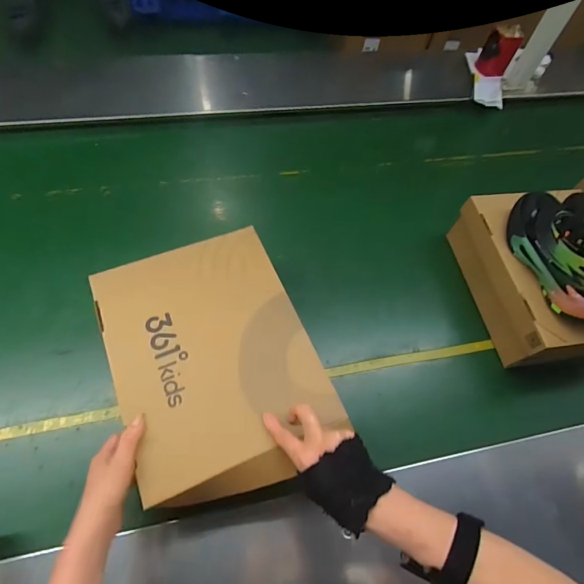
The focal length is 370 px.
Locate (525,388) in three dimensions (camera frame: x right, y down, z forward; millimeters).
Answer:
(433, 179, 678)

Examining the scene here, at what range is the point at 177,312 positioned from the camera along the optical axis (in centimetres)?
50.2

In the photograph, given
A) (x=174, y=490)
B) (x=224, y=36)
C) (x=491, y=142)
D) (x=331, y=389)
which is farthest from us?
(x=224, y=36)

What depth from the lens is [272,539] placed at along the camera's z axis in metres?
0.93

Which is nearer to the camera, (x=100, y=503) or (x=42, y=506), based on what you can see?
(x=100, y=503)

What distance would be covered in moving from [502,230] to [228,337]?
50.0 centimetres

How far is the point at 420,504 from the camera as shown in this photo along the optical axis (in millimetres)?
358

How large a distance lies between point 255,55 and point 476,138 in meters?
1.84

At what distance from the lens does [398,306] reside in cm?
67.3

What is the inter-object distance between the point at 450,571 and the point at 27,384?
604mm

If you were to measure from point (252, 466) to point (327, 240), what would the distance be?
1.534 feet

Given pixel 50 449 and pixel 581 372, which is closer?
pixel 50 449

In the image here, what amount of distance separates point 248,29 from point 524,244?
2.28 m

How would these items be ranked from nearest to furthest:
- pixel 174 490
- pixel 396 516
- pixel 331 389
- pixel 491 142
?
pixel 396 516 < pixel 174 490 < pixel 331 389 < pixel 491 142

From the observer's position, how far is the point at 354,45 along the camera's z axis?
7.197 feet

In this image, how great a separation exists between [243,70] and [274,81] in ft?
0.68

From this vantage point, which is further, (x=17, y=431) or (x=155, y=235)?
(x=155, y=235)

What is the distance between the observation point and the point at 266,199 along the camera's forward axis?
78.5 cm

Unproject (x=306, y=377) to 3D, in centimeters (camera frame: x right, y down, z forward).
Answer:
(1.8, 10.9, 46.8)

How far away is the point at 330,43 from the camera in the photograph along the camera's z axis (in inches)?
87.72

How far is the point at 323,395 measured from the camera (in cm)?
45.7

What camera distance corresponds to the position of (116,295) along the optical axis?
1.649 feet

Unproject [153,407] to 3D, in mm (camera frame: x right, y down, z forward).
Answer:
(-166, 138, 439)
